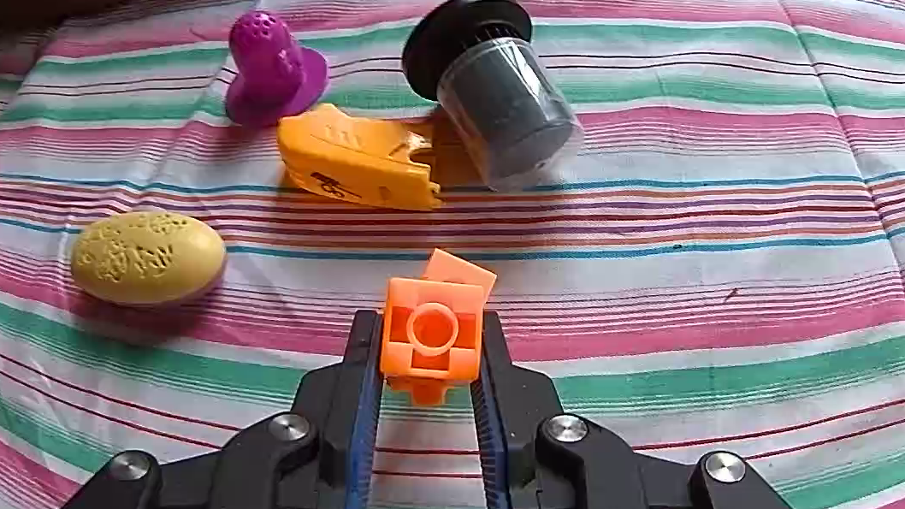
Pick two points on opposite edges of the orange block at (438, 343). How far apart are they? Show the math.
Real size ≈ 2.0 cm
Edge pixels: (382, 339), (480, 346)
Size in the image = √((480 - 382)² + (346 - 339)²) = 98 px
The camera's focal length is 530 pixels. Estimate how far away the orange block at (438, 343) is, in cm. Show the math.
Depth = focal length × real size / size in the image = 530 × 2.0 / 98 = 10.8 cm
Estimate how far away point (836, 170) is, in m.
0.18
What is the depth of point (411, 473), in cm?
14.4
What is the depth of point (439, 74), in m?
0.20
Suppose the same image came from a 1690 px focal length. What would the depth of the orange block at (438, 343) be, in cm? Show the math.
Depth = focal length × real size / size in the image = 1690 × 2.0 / 98 = 34.5 cm
